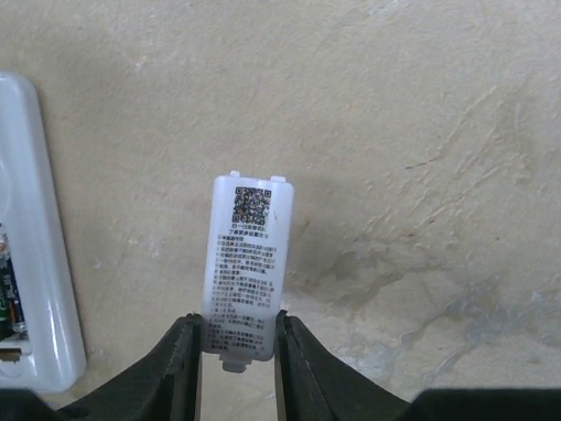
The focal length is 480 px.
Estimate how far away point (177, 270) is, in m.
0.20
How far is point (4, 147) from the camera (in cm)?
17.6
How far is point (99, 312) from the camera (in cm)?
21.0
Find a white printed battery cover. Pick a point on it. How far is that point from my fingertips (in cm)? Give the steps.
Where the fingertips would meet: at (240, 317), depth ≈ 14.8 cm
White printed battery cover: at (252, 201), depth ≈ 13.9 cm
Forward = object depth - fingertip depth = 13.9 - 14.8 = -0.9 cm
Right of the fingertips ≈ 0.4 cm
Down from the fingertips ≈ -3.5 cm
Total distance = sqrt(forward^2 + right^2 + down^2) = sqrt((-0.9)^2 + 0.4^2 + (-3.5)^2) = 3.6 cm
